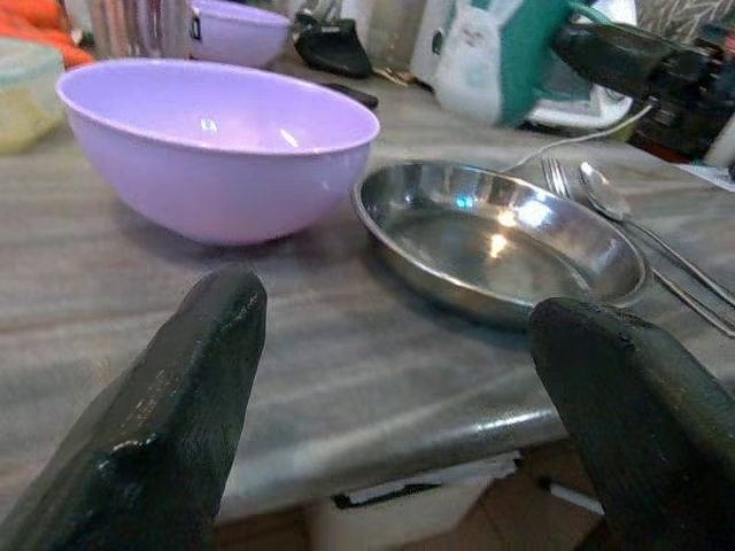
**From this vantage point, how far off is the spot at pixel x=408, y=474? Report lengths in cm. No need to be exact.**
16

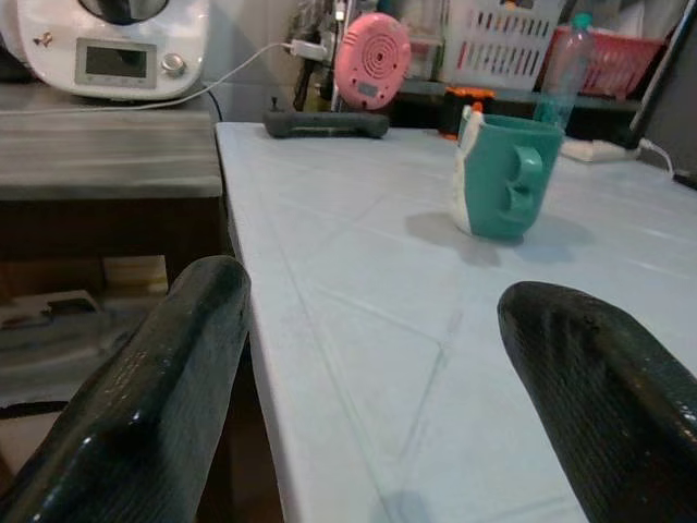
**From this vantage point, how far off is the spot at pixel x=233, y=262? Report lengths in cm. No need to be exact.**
10

